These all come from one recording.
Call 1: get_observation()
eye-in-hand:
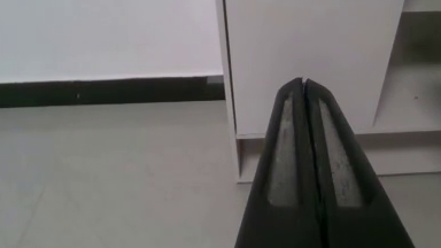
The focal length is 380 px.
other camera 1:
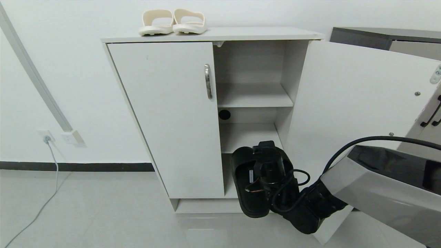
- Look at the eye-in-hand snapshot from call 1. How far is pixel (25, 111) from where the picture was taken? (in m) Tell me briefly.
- Looks like 0.794 m.
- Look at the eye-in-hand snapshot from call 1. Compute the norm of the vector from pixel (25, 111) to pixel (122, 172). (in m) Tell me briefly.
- Around 0.269 m, point to point.
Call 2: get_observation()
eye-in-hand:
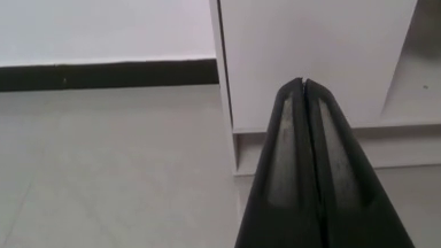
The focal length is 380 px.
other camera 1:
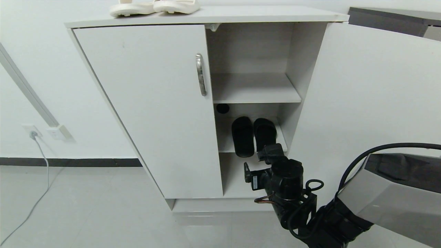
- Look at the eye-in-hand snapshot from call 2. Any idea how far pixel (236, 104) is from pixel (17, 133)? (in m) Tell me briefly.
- ~0.435 m
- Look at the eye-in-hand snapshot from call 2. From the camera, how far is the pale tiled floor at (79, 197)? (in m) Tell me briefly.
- Estimated at 0.612 m.
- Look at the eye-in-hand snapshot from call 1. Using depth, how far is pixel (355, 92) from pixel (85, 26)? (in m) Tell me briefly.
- ~0.479 m
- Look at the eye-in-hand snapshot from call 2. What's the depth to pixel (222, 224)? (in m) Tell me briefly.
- About 0.561 m from the camera.
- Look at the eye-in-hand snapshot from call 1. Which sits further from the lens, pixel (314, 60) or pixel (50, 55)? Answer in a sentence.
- Pixel (50, 55) is more distant.
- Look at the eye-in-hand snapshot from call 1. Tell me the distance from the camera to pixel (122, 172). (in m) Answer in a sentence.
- The depth is 0.675 m.
